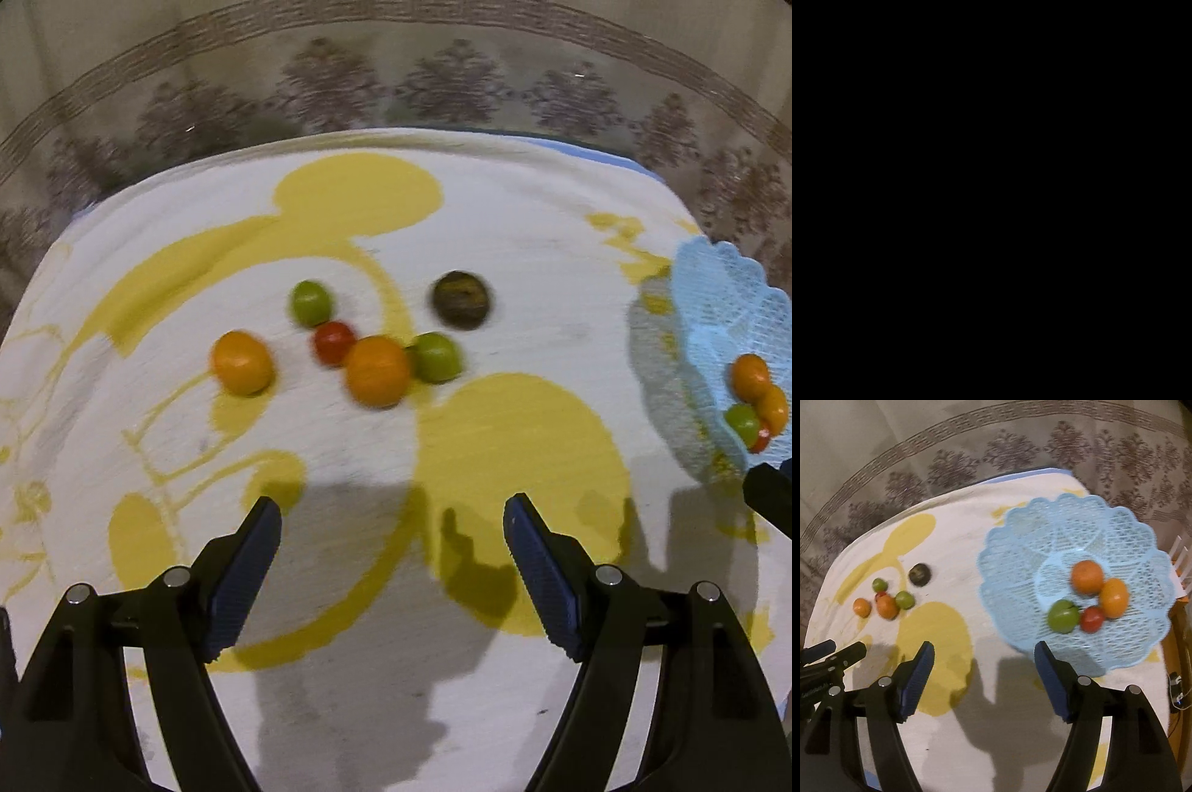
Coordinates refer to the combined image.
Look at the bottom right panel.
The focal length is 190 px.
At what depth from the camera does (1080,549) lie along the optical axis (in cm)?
22.6

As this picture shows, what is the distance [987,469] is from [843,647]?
21.40 inches

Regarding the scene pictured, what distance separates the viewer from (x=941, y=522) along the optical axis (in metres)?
0.35

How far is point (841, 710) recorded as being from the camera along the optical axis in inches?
1.82

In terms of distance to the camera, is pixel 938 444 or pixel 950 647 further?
pixel 938 444

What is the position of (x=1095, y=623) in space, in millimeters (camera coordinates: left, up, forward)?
(-99, -26, 164)

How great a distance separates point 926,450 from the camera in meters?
0.32

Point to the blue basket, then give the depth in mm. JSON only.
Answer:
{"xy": [1015, 568], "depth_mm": 220}

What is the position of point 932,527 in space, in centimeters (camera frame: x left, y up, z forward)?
(13.1, 14.4, 35.3)

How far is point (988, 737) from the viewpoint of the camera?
156 mm

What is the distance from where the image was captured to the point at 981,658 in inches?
7.93

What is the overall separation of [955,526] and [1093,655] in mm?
307

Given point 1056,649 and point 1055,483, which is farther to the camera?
point 1055,483

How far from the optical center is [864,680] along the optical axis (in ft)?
0.76

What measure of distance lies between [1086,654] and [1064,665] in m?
0.08

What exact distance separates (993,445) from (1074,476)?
0.787ft

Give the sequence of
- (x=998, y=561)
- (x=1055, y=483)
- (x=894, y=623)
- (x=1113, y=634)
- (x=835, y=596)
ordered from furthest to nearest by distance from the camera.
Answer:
(x=835, y=596) → (x=1055, y=483) → (x=894, y=623) → (x=998, y=561) → (x=1113, y=634)

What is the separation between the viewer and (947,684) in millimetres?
198
